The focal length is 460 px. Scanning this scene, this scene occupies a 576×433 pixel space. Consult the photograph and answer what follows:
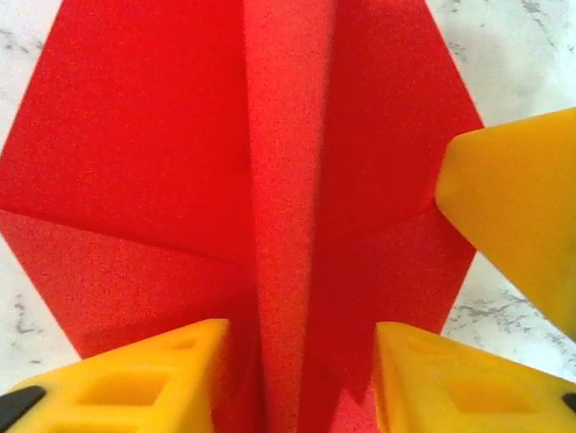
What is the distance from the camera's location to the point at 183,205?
3.71 inches

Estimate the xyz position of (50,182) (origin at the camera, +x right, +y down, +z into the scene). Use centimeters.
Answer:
(-4.4, -0.6, 8.6)

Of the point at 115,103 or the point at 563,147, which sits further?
the point at 115,103

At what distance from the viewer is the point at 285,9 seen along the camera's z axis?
0.092m

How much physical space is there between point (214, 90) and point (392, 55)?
43mm

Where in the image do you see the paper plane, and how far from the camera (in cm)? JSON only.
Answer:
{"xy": [161, 134], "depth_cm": 9.1}

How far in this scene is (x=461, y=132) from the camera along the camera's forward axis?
0.113 metres

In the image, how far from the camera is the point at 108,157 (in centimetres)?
8.8

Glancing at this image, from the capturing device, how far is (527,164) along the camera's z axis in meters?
0.070

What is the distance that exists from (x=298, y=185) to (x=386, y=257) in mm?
30

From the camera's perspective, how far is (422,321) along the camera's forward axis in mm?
118

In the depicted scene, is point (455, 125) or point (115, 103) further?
point (455, 125)

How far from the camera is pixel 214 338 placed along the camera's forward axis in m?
0.082

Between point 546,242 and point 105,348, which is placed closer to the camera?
point 546,242

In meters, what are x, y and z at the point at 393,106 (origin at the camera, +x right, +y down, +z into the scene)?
(0.025, -0.026, 0.106)

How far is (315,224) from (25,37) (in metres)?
0.068

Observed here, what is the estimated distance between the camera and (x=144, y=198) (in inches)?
3.61

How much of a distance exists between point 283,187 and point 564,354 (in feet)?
0.359
